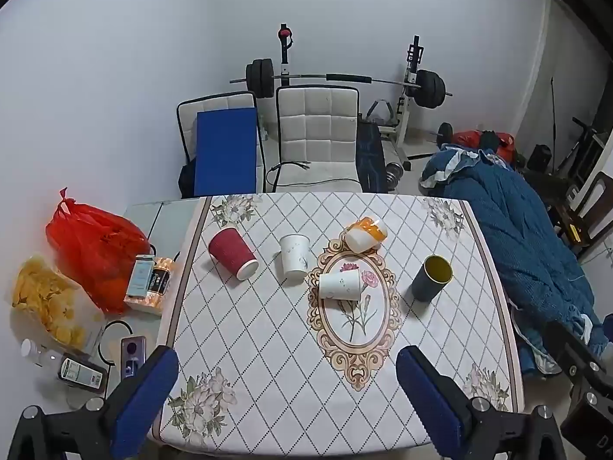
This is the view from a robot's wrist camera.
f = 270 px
Hey, how wide's the red cup at pixel (229, 249) (centimetres)? Answer: 7.3 cm.
How much is the width of the white cup at pixel (335, 284) (centimetres)? Answer: 5.9 cm.
Need to know the nearer one: the snack bag at pixel (57, 290) or the red bag at pixel (96, 245). Answer: The snack bag.
How far is the snack bag at pixel (57, 290) to the red cup at pixel (229, 249) (centimetres)? Answer: 43.1 cm.
Tell me which is bigger: the white cup at pixel (335, 284) or the red cup at pixel (229, 249). Answer: The red cup.
